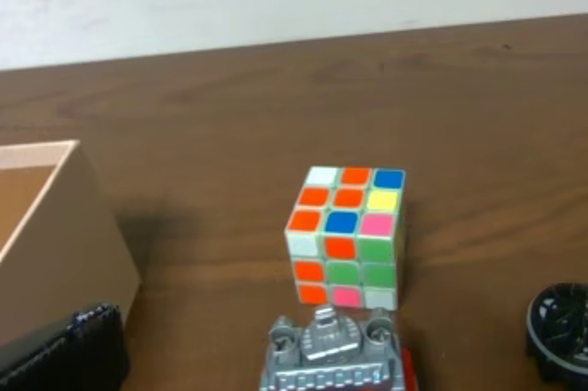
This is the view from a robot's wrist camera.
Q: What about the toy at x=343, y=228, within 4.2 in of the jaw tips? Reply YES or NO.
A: NO
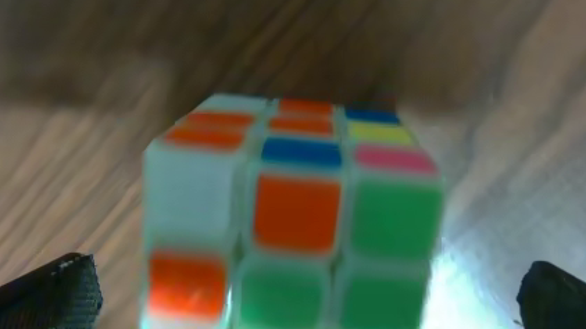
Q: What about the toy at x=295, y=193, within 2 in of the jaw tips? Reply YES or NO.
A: YES
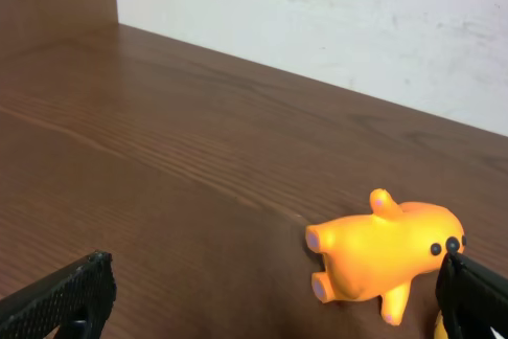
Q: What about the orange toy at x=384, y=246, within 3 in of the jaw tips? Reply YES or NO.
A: NO
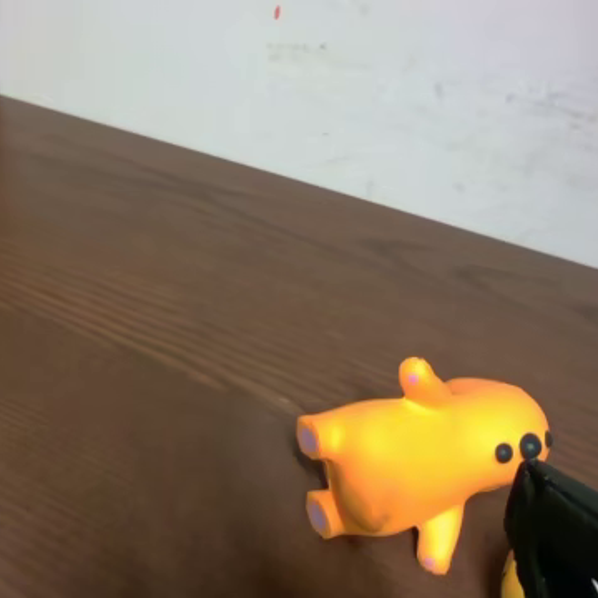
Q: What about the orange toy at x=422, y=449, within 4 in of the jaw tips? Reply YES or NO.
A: NO
